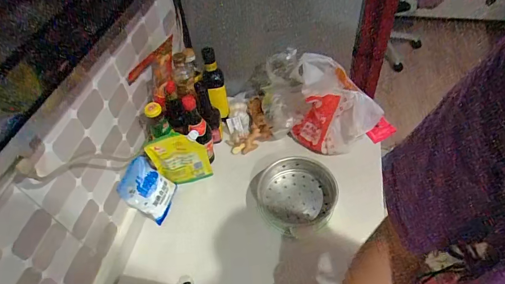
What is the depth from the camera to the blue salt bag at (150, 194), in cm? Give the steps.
Edge pixels: (124, 173), (171, 204)
Physical size across the line of sight ≈ 13.4 cm
Size in the image = √((171 − 124)² + (204 − 173)²) = 56 px
Focal length ≈ 330 px
Distance = focal length × physical size ÷ size in the image = 330 × 13.4 ÷ 56 = 79.0 cm
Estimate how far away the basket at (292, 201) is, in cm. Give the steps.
Edge pixels: (255, 196), (338, 196)
Physical size across the line of sight ≈ 20.0 cm
Size in the image = 338 − 255 = 83 px
Distance = focal length × physical size ÷ size in the image = 330 × 20.0 ÷ 83 = 79.5 cm
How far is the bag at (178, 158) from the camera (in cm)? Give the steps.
Edge pixels: (151, 163), (205, 147)
Physical size across the line of sight ≈ 13.9 cm
Size in the image = √((205 − 151)² + (163 − 147)²) = 56 px
Distance = focal length × physical size ÷ size in the image = 330 × 13.9 ÷ 56 = 81.9 cm
